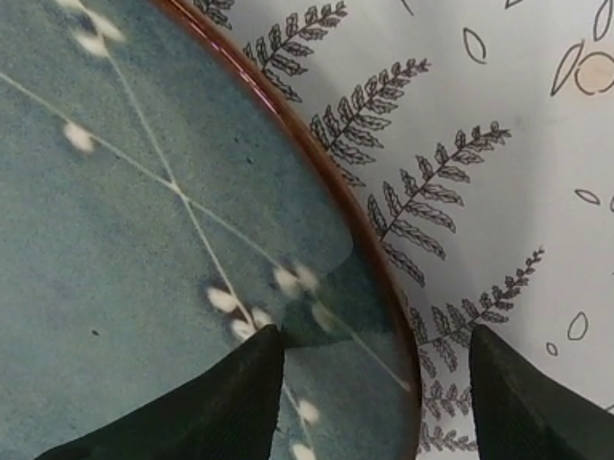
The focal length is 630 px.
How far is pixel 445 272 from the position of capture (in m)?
0.140

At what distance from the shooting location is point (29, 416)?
0.715ft

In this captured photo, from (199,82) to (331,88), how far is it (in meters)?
0.028

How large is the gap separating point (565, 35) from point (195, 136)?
6.9cm

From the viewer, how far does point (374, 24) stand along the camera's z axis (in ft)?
0.374

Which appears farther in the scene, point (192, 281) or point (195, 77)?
point (192, 281)

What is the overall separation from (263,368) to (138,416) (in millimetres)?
33

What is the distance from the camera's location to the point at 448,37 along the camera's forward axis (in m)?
0.110

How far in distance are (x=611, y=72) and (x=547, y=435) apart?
0.209ft

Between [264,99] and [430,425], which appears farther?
[430,425]

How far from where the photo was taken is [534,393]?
0.092 m

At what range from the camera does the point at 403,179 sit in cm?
13.0

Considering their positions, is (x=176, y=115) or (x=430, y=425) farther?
(x=430, y=425)

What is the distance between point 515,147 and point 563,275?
32 mm

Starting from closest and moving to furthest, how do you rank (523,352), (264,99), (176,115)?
(264,99)
(176,115)
(523,352)

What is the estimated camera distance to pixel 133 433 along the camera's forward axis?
3.24 inches

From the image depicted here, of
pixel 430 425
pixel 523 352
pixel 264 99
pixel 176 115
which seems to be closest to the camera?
pixel 264 99

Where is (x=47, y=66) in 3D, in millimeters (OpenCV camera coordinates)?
(-51, -32, 131)

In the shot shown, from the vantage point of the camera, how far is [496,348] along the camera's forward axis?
115 mm

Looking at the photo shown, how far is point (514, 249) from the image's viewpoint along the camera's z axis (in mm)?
130

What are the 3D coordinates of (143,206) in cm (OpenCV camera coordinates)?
(-3.7, -0.5, 14.8)

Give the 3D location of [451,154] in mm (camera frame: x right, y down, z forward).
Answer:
(29, -15, 123)

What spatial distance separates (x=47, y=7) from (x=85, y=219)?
56mm
